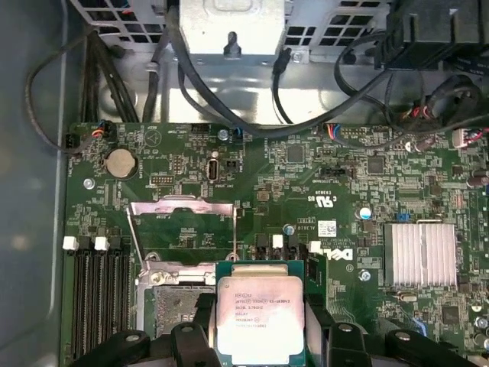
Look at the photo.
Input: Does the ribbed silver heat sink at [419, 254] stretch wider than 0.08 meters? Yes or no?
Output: No.
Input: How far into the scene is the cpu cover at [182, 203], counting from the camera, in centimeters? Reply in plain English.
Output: The distance between the lens and the cpu cover at [182, 203] is 21.4 centimeters.
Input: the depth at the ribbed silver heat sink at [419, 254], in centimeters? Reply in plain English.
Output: The depth of the ribbed silver heat sink at [419, 254] is 20.4 centimeters.
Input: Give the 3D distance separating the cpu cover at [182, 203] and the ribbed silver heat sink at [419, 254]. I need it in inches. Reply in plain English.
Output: Measured in 3D, the distance from the cpu cover at [182, 203] to the ribbed silver heat sink at [419, 254] is 6.6 inches.
